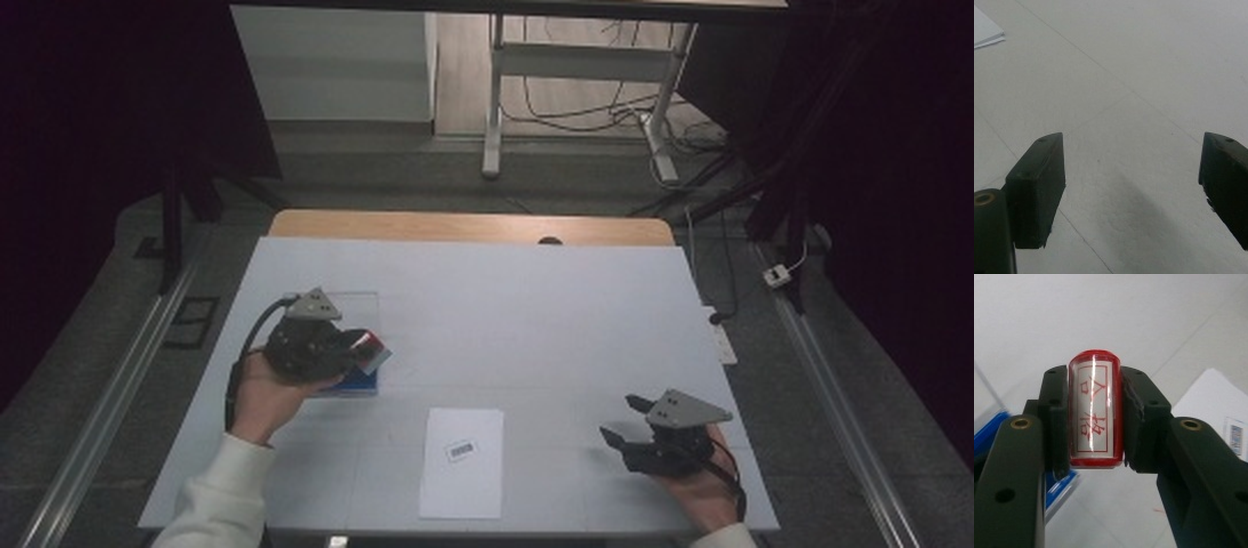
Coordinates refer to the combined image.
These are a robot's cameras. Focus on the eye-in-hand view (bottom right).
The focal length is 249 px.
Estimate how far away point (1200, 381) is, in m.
0.258
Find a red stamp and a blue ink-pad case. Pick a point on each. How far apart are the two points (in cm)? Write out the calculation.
Red stamp: at (1094, 412), depth ≈ 9.8 cm
Blue ink-pad case: at (983, 440), depth ≈ 20.0 cm
Offset across the image ≈ 8.5 cm
Depth offset = 20.0 − 9.8 = 10.2 cm
Distance = √(offset across the image² + depth offset²) = √(8.5² + 10.2²) = 13.3 cm
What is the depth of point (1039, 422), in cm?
8.0
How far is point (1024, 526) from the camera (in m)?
0.047
